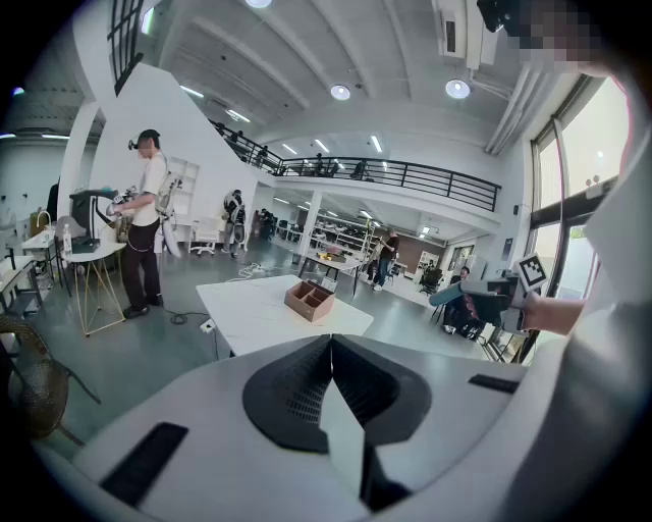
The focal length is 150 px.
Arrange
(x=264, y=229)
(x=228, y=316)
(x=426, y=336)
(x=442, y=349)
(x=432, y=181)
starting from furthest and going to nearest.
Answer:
1. (x=264, y=229)
2. (x=432, y=181)
3. (x=426, y=336)
4. (x=442, y=349)
5. (x=228, y=316)

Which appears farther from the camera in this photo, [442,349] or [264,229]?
[264,229]

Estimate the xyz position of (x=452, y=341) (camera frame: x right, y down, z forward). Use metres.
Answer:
(2.359, 1.543, 2.220)

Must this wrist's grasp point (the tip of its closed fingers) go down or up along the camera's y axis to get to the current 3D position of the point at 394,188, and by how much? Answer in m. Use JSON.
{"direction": "up", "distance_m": 1.914}

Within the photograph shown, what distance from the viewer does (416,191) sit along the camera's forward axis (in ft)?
11.084

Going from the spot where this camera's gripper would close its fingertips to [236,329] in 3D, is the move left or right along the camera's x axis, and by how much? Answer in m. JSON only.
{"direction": "left", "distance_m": 0.338}

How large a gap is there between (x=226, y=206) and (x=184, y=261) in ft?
6.152

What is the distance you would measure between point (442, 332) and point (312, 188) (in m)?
5.521

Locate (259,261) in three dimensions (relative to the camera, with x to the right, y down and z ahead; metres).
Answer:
(-1.665, 0.055, 3.577)

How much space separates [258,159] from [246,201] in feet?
9.058

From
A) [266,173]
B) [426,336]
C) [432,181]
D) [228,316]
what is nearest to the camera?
[228,316]

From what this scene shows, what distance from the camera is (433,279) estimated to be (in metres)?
5.933

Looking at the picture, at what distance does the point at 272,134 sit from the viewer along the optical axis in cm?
624.8

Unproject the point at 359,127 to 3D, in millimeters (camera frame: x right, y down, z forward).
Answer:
(1122, -4667, 4431)

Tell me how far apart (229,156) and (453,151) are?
5980 millimetres

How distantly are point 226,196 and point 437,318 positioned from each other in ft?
19.900

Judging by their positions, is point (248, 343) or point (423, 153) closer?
point (248, 343)

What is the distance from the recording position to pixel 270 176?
577.2 cm

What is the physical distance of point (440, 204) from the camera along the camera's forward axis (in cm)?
318.2

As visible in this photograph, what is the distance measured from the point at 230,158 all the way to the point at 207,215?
5.134 ft

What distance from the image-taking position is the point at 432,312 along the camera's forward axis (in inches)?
137.87

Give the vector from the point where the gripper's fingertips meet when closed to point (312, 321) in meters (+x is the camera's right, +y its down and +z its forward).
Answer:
(-0.078, 0.233, 0.564)

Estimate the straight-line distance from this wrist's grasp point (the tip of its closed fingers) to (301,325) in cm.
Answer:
58.8

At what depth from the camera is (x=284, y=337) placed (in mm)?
531

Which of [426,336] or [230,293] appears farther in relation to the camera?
[426,336]

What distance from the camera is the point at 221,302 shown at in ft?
1.969

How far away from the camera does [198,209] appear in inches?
112.71
